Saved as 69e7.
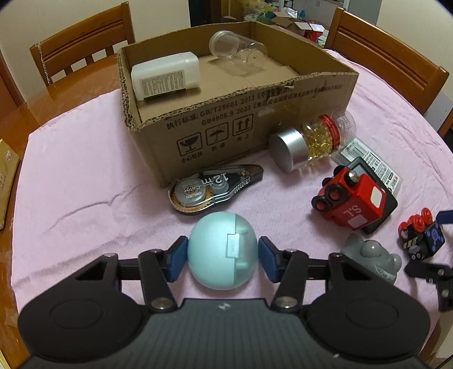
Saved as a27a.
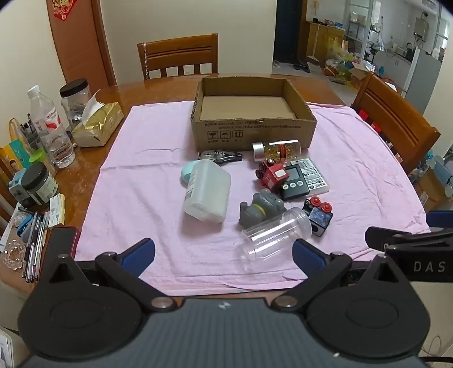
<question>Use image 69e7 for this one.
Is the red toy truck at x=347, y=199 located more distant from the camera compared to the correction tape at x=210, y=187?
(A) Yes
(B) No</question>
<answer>(B)</answer>
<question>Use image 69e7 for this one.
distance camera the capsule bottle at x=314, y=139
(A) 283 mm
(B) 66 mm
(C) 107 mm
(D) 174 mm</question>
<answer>(D)</answer>
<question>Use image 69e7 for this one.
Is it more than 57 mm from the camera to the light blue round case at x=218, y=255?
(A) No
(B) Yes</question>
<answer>(B)</answer>
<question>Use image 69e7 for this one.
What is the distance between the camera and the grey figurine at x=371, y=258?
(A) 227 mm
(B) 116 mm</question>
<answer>(B)</answer>
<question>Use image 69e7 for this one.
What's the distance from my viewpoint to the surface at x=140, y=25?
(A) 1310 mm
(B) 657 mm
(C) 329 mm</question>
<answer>(A)</answer>
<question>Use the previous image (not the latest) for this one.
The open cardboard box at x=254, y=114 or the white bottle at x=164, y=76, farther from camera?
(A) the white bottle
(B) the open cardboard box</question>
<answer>(A)</answer>
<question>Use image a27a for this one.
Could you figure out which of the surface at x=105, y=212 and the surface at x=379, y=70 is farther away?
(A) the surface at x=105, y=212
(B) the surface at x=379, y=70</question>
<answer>(B)</answer>
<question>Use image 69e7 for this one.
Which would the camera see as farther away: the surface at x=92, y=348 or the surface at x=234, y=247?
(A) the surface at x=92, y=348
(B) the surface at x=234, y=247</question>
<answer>(B)</answer>
